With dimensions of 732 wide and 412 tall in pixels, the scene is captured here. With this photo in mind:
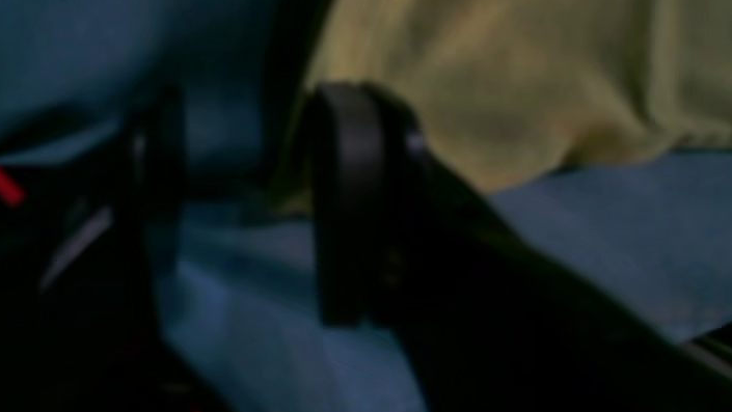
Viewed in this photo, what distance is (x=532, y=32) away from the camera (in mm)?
152

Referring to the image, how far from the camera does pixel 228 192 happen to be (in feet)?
0.414

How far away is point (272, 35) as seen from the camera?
0.121m

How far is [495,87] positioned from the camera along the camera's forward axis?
149mm

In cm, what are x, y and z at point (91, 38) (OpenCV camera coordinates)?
(-5.6, -3.4, 10.6)

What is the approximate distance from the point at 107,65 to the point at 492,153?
0.318 feet

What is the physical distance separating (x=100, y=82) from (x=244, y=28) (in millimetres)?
33

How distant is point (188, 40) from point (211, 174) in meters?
0.030

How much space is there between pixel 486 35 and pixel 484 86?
0.042ft

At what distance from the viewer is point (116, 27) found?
0.354 ft

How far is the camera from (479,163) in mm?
152

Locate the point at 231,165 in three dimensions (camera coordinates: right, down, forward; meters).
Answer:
(-0.030, -0.009, 0.123)

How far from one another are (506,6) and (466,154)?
0.038m

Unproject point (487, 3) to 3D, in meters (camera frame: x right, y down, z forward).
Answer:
(0.029, -0.051, 0.145)

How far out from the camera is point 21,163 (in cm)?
10.2

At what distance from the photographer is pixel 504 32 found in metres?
0.148

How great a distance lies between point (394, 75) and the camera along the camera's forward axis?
0.138m

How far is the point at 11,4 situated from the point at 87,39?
15mm
